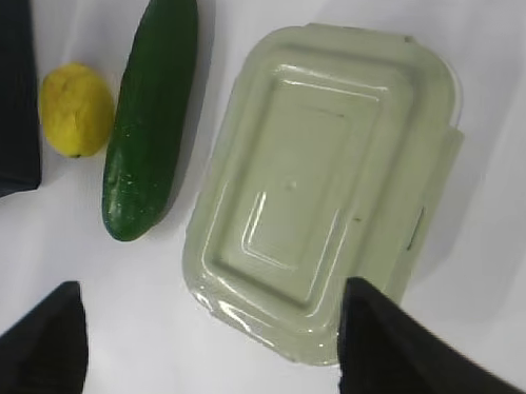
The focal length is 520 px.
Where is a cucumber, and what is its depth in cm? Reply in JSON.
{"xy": [142, 152], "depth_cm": 32.0}
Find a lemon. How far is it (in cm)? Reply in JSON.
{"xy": [75, 98], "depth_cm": 35.6}
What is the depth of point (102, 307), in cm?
38.1
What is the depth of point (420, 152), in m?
0.206
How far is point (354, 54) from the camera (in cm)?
22.3
